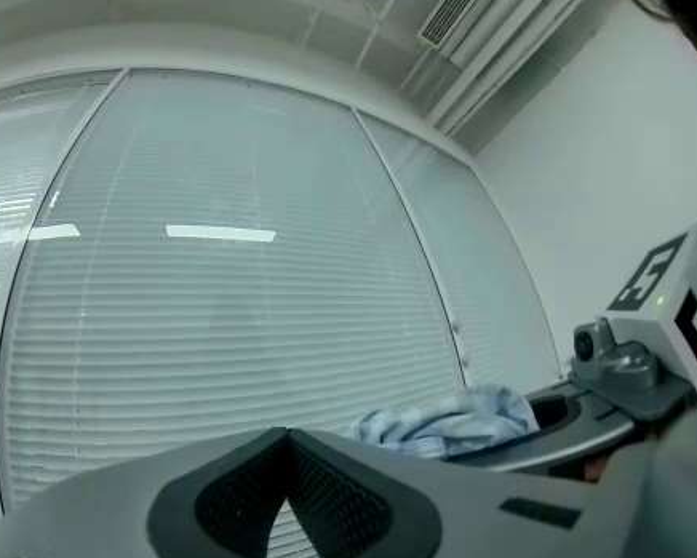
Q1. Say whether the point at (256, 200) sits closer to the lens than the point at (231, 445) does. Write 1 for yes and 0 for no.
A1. 0

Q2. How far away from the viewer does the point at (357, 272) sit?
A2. 625 mm

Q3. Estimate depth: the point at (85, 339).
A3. 236 mm

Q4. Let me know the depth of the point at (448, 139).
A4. 1854 mm

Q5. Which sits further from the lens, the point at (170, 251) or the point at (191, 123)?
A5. the point at (191, 123)

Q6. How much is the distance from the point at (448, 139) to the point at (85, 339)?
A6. 2362 mm

